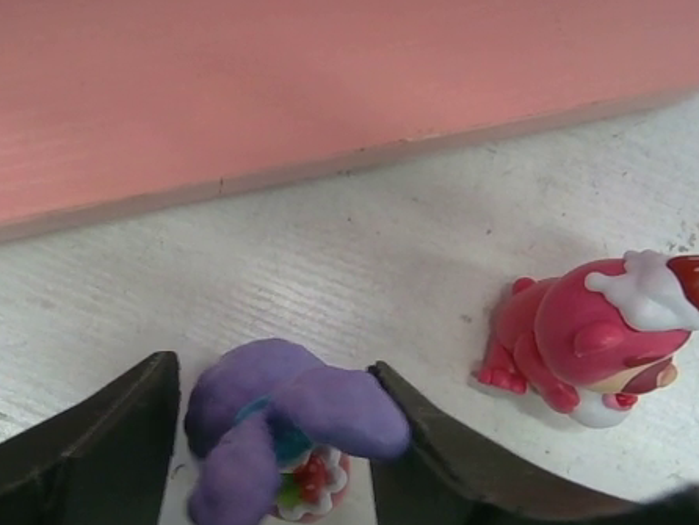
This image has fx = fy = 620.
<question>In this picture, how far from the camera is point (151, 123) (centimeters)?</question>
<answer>15.1cm</answer>
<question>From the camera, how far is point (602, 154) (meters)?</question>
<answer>0.215m</answer>
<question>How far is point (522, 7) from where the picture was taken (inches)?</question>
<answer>7.2in</answer>
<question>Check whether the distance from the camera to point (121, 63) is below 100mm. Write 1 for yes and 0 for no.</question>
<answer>0</answer>
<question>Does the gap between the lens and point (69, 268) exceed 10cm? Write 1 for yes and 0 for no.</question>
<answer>1</answer>
